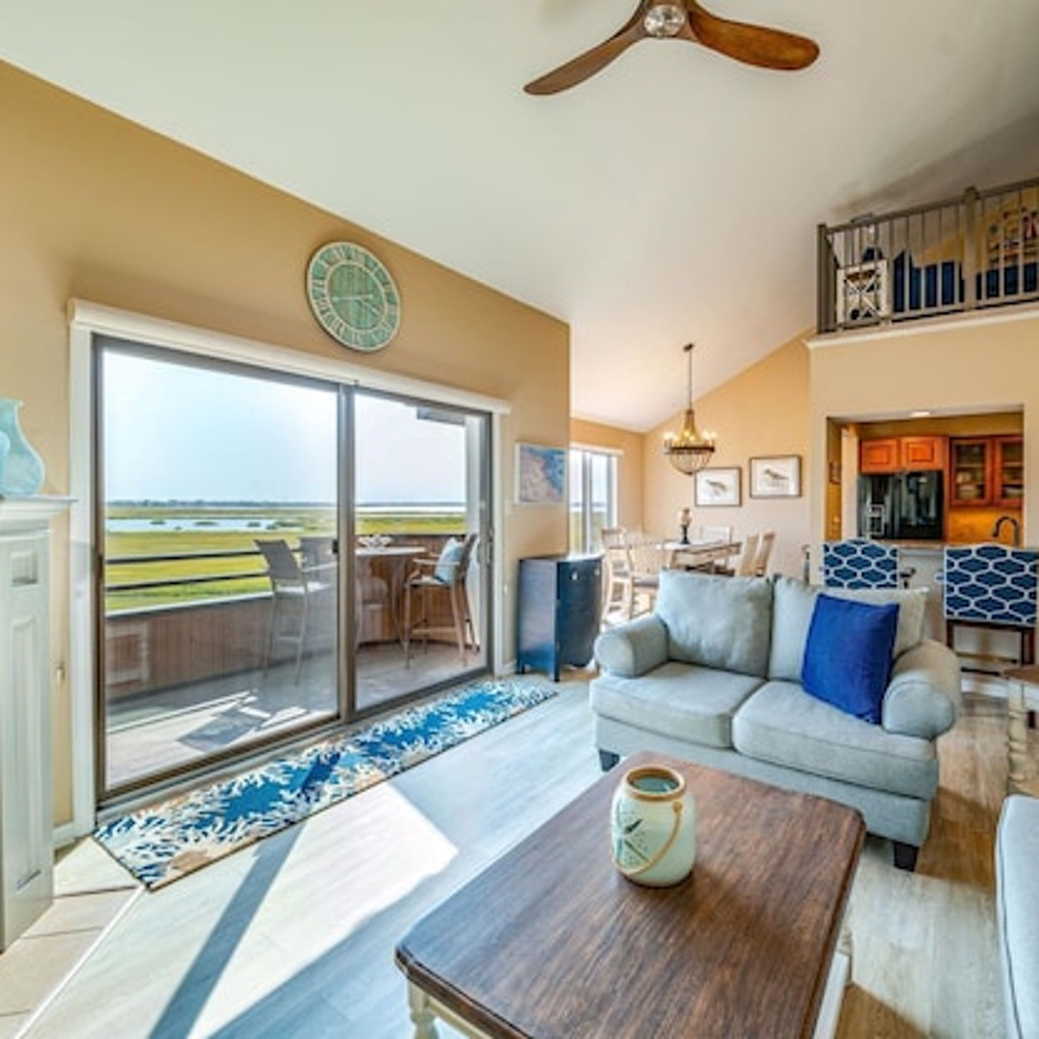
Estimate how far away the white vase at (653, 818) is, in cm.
127.6
